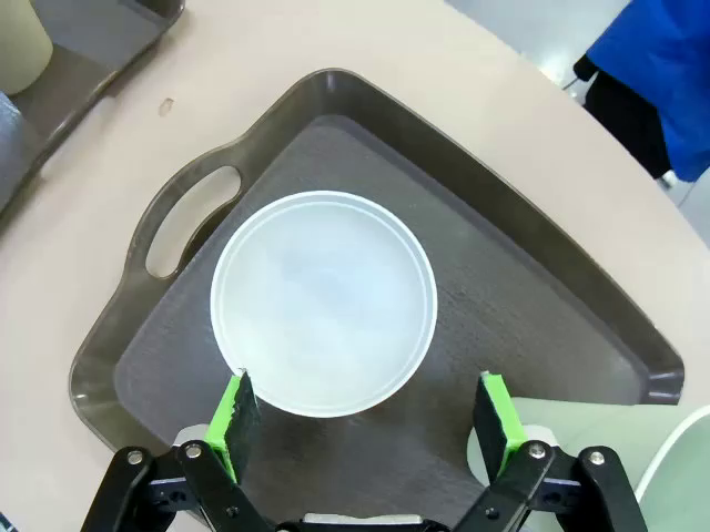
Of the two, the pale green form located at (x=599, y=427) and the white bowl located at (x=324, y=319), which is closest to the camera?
The pale green form
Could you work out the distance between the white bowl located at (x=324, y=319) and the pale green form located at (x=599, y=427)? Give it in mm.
155 millimetres
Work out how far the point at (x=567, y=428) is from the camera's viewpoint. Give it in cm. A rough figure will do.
16 centimetres
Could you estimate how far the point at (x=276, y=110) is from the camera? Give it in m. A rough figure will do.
0.24 metres
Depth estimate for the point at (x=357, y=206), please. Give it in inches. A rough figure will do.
8 inches
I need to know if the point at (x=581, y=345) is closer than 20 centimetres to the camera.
No
